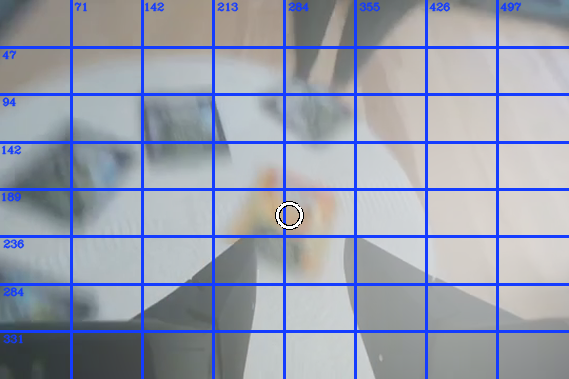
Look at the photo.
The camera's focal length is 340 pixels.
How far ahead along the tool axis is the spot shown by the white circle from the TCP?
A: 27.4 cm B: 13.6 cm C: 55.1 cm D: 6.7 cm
B
